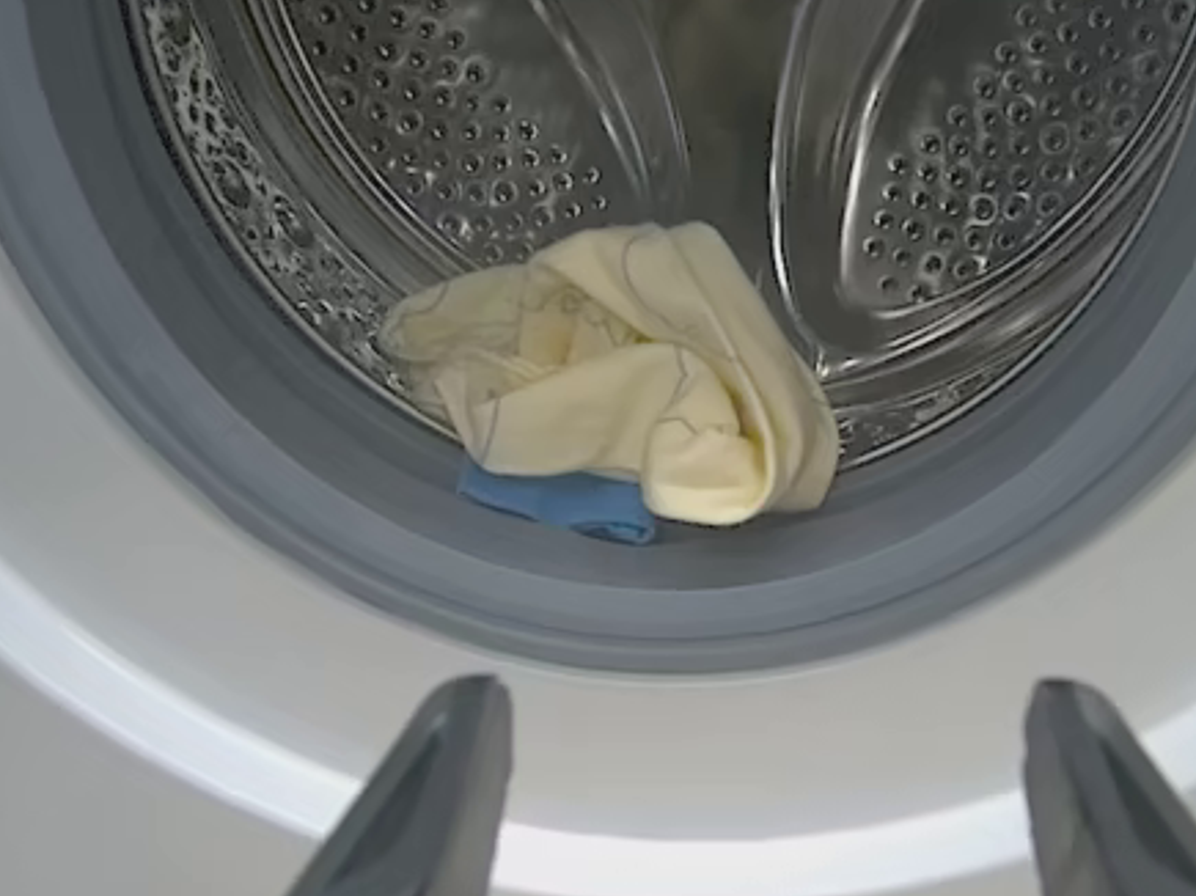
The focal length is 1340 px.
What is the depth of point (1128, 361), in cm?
32.7
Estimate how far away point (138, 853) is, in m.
0.419
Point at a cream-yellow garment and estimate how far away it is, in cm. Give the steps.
Location: (600, 355)
Opposite edges: (470, 452), (782, 337)
Span in pixels = √((782 − 470)² + (452 − 337)²) = 333 px
Real span ≈ 10.1 cm
Distance = focal length × real span / span in pixels = 1340 × 10.1 / 333 = 40.6 cm
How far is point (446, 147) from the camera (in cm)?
43.0
